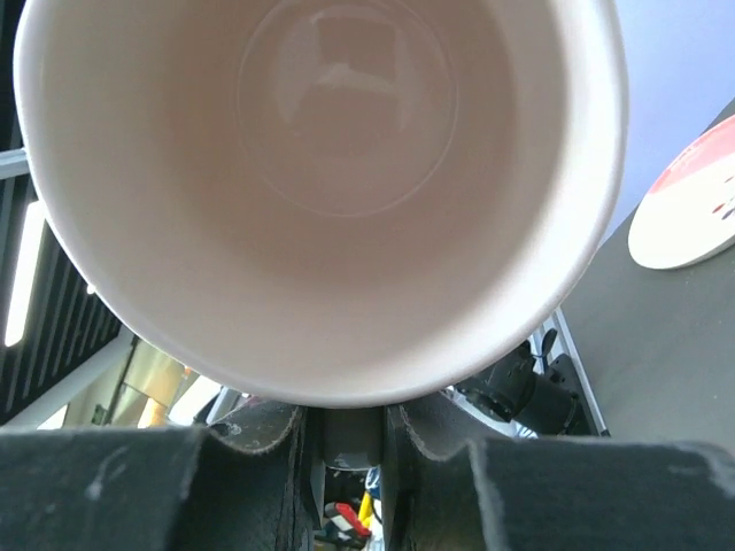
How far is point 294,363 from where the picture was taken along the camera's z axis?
0.090 m

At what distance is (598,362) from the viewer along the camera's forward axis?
0.542 m

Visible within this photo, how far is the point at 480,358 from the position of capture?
0.276 feet

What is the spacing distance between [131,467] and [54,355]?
4.072 metres

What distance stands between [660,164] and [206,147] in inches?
28.99

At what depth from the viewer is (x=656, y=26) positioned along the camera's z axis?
59.7 cm

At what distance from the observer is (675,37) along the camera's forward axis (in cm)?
59.6

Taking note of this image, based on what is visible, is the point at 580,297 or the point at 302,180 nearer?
the point at 302,180

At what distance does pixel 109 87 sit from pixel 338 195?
0.058m

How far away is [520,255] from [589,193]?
1.8cm

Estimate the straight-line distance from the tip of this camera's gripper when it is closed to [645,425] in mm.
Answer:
400

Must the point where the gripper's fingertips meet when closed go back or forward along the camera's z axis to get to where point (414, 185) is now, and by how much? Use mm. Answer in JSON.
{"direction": "back", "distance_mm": 30}

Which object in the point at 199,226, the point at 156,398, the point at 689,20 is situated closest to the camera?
the point at 199,226

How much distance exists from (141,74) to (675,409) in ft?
1.557

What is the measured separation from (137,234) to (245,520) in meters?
0.080

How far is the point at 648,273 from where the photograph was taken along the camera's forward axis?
1.788 ft

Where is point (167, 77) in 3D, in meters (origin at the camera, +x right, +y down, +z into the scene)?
(-0.046, -0.046, 0.102)

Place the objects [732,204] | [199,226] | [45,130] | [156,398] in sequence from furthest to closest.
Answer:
1. [156,398]
2. [732,204]
3. [199,226]
4. [45,130]

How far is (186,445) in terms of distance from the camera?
3.3cm

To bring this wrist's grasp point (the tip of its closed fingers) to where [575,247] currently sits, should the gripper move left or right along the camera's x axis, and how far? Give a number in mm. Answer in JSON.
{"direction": "right", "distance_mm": 41}

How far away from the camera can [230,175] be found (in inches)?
4.57

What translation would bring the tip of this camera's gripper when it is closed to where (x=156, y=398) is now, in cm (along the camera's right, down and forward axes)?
(-175.5, 97.8, 358.3)

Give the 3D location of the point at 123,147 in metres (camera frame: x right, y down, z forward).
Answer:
(-0.053, -0.029, 0.096)

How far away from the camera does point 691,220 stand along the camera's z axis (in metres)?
0.508

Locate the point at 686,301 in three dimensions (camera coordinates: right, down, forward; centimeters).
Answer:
(33.0, 2.3, 46.0)

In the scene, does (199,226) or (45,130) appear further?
(199,226)

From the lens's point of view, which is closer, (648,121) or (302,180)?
(302,180)
